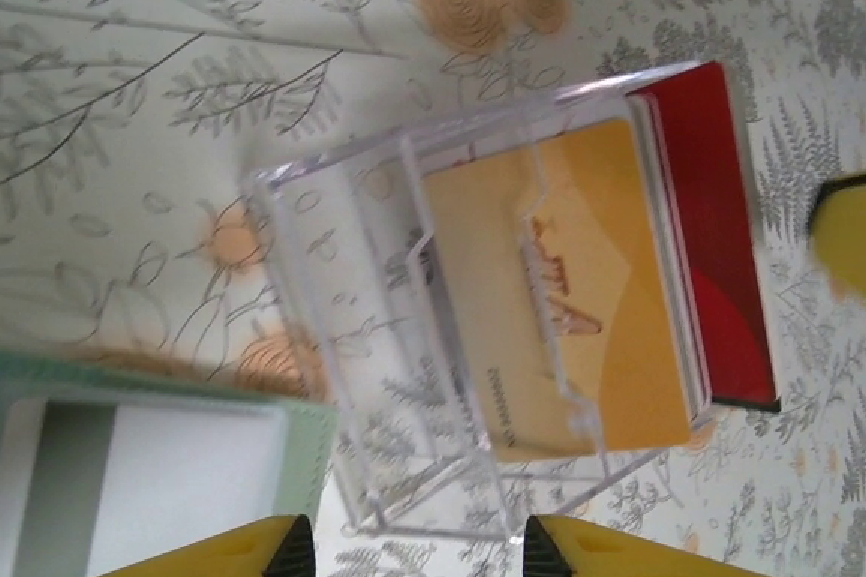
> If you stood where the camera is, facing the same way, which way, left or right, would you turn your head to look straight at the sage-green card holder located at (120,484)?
left
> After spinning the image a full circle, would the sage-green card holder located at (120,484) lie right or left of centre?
left
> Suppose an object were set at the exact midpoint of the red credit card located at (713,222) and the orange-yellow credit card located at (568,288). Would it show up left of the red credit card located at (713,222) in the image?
yes
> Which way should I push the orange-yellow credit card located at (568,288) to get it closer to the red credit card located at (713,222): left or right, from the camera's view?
right
